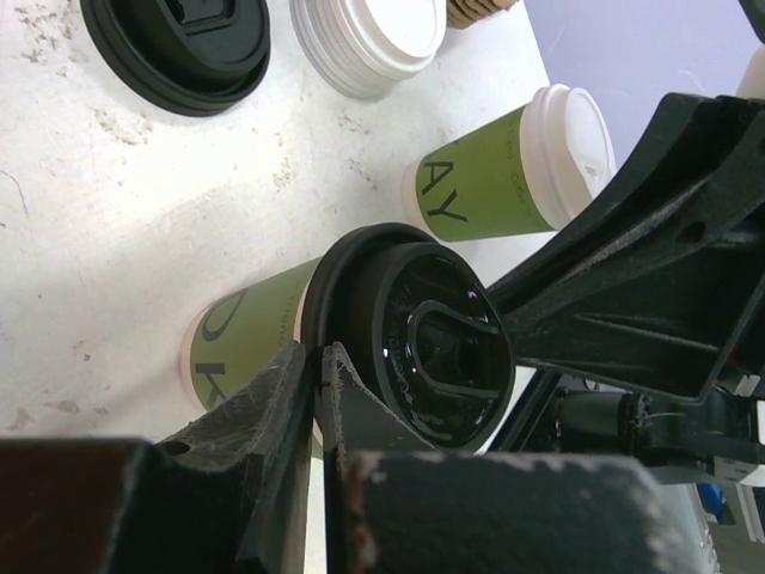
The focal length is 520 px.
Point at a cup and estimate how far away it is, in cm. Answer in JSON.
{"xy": [508, 182], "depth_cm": 29.8}
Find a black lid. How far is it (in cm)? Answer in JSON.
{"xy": [184, 50], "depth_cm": 22.1}
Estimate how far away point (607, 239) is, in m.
0.199
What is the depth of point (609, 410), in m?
0.433
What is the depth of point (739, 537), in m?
1.095
